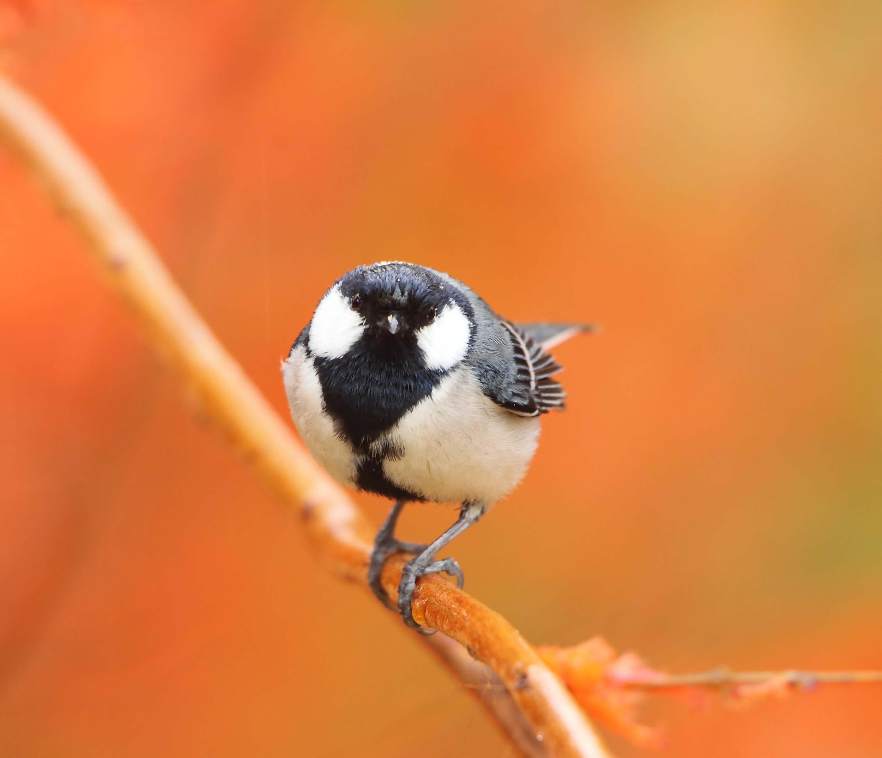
**Question:** the depth at the small bird at (420, 399)? Roughly is fine. Reply in plain English.
**Answer:** Depth: 10 in.

**Question:** How far away from the viewer does the surface at (772, 275) sit? Roughly is fine. Reply in plain English.
**Answer:** Maybe 15 in.

**Question:** Please report the distance between the lens and the surface at (290, 40). Roughly is fine. Reply in plain English.
**Answer:** It's about 14 in away.

**Question:** What's the distance to the surface at (96, 146) from the camera position? Roughly is fine. Reply in plain English.
**Answer:** About 14 in.

**Question:** In this picture, how far from the camera is the surface at (484, 163)? Roughly is fine. Reply in plain English.
**Answer:** Close to 14 in.

